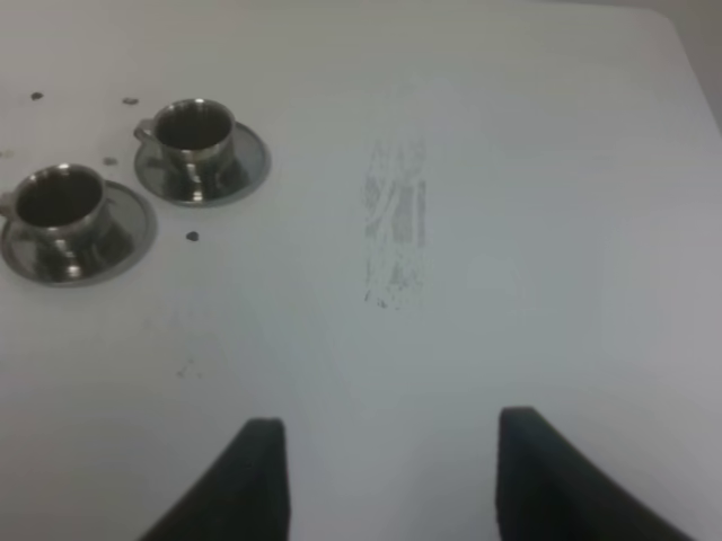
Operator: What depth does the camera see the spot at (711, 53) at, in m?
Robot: 0.633 m.
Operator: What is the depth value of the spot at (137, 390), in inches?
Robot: 15.4 in.
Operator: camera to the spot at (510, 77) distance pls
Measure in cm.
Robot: 59.7 cm.
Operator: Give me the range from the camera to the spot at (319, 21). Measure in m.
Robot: 0.643 m.
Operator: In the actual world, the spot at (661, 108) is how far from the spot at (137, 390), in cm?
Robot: 47.1 cm.
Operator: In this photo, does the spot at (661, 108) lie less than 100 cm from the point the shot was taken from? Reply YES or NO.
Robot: YES.
